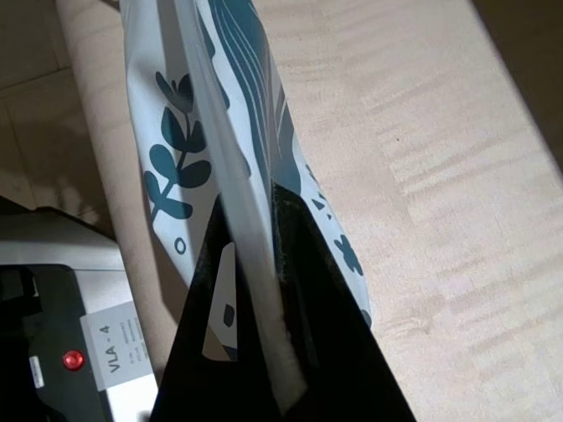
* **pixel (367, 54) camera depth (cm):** 28
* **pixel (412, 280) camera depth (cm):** 25
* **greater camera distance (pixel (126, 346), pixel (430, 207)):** pixel (126, 346)
